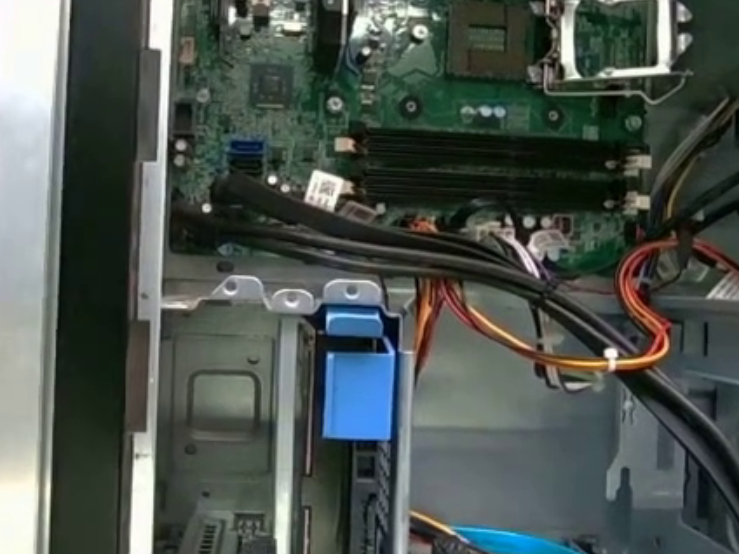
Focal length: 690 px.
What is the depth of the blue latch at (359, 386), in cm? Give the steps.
Physical size ~ 4.1 cm
Edge pixels: (359, 309), (359, 439)
Size in the image = 439 - 309 = 130 px
Depth = focal length * physical size / size in the image = 690 * 4.1 / 130 = 21.8 cm
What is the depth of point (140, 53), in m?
0.19
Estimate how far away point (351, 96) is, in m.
0.35
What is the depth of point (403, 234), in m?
0.29
